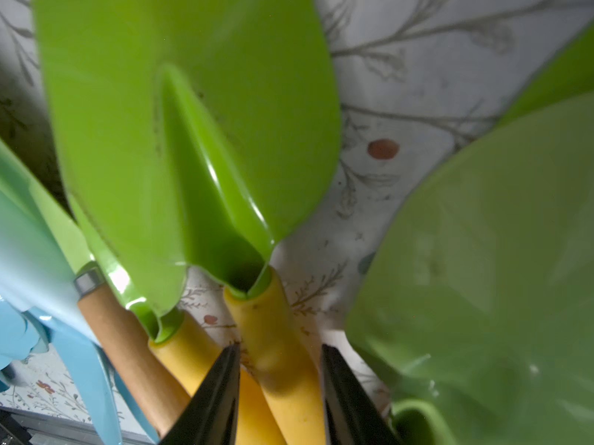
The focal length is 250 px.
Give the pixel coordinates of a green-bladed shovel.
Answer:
[207, 173]

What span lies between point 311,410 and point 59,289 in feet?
0.368

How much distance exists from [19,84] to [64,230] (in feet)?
0.169

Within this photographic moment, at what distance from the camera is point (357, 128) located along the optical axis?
2.80 inches

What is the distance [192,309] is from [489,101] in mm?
133

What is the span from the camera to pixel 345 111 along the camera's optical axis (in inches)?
2.74

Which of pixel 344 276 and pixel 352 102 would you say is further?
pixel 344 276

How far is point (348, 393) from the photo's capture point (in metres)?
0.071

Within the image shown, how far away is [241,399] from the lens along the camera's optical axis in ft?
0.325

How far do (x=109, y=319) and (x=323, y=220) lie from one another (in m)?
0.092

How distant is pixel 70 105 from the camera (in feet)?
0.197

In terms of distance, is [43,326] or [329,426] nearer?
[329,426]

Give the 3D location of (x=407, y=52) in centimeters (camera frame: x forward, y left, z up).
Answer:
(6.1, -2.6, 3.8)

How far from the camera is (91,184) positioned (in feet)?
0.215

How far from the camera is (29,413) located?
25.6 cm

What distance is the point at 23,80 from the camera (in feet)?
0.272

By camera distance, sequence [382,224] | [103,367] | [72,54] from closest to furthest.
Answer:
1. [72,54]
2. [382,224]
3. [103,367]

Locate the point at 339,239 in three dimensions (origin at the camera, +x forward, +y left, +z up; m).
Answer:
(0.088, -0.015, -0.005)
